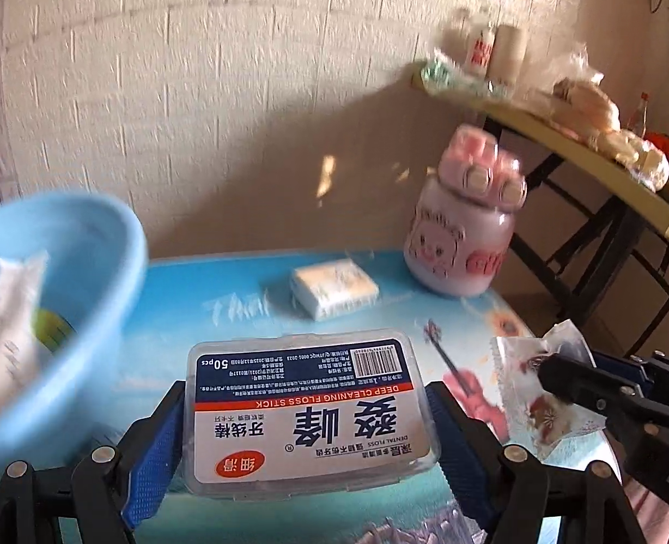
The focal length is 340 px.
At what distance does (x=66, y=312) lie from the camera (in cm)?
21.8

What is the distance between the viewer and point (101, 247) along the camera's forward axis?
0.646ft

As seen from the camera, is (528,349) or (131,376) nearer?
(528,349)

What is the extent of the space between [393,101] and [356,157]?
0.15m

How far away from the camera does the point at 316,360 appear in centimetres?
10.7

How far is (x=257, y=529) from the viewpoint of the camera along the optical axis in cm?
13.4

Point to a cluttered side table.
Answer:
[609, 155]

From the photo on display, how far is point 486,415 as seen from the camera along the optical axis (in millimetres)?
219

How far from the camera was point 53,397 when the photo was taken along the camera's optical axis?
8.1cm

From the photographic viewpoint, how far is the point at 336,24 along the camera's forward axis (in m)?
0.52

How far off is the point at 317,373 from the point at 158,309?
202 millimetres

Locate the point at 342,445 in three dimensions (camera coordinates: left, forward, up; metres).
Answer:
(-0.003, 0.089, -0.050)

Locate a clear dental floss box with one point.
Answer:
[310, 410]

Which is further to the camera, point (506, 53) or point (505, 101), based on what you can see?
point (506, 53)

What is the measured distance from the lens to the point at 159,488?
0.07 m

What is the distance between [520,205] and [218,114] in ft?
1.84

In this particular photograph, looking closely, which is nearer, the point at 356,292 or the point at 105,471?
the point at 105,471

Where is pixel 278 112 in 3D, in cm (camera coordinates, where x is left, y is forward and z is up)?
(10.6, 61.3, 32.1)

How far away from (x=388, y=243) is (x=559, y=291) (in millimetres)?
487
